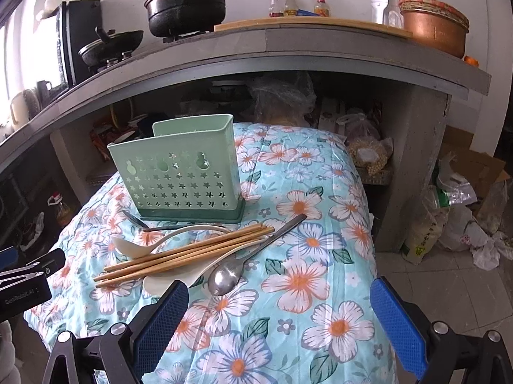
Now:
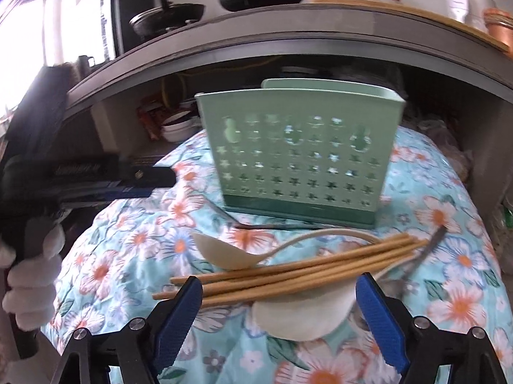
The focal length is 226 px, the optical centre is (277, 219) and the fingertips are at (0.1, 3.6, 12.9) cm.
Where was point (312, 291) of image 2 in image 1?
[180, 268]
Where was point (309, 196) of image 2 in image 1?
[186, 204]
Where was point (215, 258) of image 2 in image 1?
[126, 252]
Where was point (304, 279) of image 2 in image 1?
[172, 261]
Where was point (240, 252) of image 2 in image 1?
[137, 247]
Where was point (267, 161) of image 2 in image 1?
[154, 184]
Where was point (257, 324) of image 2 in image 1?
[146, 290]
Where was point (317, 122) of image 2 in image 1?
[173, 155]
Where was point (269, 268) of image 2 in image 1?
[155, 255]
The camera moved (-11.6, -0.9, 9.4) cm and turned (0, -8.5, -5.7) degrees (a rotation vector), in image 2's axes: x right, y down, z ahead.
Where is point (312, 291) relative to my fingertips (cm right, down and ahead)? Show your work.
Same point in image 1: (180, 268)
Lens distortion: too large to triangulate
Depth by eye ≈ 18.1 cm
Right of the camera ≈ 3.0 cm
Down from the camera ≈ 6.0 cm
From the fingertips = (right, down, depth) - fingertips = (3.0, 6.0, 18.1) - (0.1, 3.6, 12.9) = (2.9, 2.4, 5.2) cm
Between the fingers? no
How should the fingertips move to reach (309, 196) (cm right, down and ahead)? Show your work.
Same point in image 1: (186, 204)
Lens distortion: too large to triangulate
Depth by eye ≈ 23.5 cm
Right of the camera = (x - centre x) * depth / focal length = (309 - 277) * 23.5 / 226 = 3.3 cm
Down from the camera = (y - centre y) * depth / focal length = (196 - 219) * 23.5 / 226 = -2.4 cm
From the fingertips = (right, down, depth) - fingertips = (3.3, -2.4, 23.5) - (0.1, 3.6, 12.9) = (3.2, -6.0, 10.6) cm
Between the fingers? no
